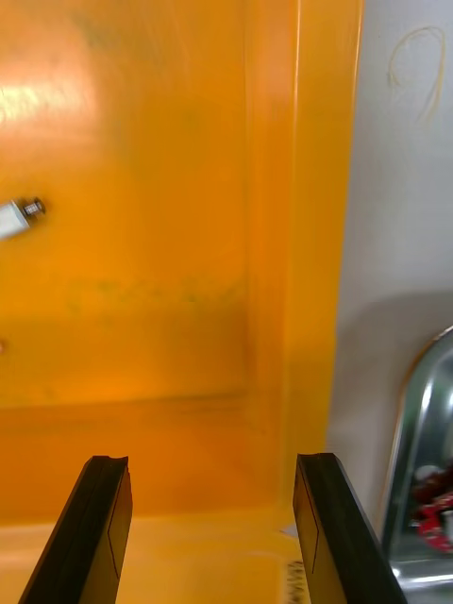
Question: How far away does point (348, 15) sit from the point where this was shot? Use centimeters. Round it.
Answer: Roughly 8 centimeters.

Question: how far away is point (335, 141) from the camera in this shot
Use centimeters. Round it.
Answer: It's roughly 9 centimeters from the lens.

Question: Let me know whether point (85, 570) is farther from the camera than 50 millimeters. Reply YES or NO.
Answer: YES.

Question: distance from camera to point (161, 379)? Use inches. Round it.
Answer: Point (161, 379) sits about 8 inches away.

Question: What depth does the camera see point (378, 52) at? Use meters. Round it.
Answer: About 0.14 meters.

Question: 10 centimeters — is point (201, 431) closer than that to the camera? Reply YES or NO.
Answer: NO.

